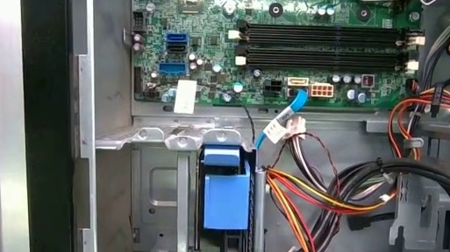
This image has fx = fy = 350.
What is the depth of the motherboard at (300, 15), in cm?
29.4
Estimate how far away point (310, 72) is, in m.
0.295
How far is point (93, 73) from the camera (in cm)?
14.8
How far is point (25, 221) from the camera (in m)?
0.327
